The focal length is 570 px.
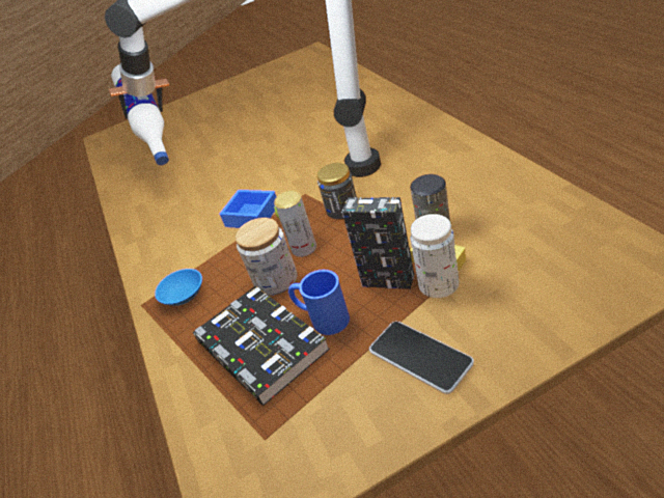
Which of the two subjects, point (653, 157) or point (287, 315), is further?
point (653, 157)

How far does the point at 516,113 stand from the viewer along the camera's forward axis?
8.780ft

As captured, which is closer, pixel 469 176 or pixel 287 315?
pixel 287 315

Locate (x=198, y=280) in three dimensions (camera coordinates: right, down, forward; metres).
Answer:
(-0.270, 0.064, 1.145)

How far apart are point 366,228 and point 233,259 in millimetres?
371

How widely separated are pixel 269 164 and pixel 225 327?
0.585m

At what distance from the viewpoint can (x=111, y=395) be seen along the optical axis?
6.256 ft

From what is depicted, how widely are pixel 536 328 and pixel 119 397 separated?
4.872 feet

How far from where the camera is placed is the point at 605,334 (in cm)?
85.4

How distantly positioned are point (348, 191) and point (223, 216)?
0.297m

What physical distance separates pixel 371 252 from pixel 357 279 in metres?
0.103

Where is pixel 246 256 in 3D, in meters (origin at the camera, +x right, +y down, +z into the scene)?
(-0.155, 0.014, 1.025)

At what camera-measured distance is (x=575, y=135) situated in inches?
95.87

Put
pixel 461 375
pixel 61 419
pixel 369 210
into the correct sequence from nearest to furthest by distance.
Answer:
pixel 461 375 → pixel 369 210 → pixel 61 419

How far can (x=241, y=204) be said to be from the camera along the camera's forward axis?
52.59 inches

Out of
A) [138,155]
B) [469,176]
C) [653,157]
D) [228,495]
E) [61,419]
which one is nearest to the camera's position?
[228,495]

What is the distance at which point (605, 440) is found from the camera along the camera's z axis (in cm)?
141.9

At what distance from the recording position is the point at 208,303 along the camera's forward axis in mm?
1112

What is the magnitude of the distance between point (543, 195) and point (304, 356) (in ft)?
1.917

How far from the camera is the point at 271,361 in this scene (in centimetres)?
92.6

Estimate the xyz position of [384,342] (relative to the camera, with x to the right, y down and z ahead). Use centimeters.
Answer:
(8.6, 15.4, 92.7)

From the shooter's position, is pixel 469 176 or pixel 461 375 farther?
pixel 469 176

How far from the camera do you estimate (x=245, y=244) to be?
1.012 m
